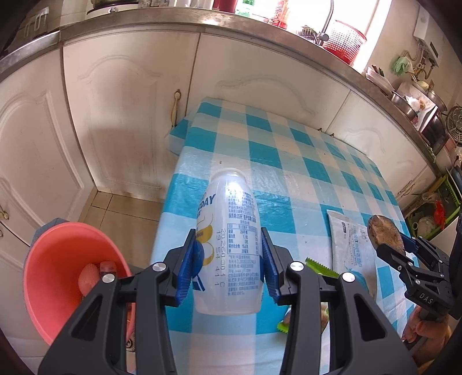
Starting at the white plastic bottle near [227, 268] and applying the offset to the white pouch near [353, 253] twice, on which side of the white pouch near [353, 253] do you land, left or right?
right
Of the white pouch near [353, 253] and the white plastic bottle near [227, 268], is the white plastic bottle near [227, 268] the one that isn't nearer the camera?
no
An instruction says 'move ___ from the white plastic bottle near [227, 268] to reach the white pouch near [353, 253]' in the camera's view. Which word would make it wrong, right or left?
left
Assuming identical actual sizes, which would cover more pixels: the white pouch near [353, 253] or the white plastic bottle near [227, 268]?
the white plastic bottle
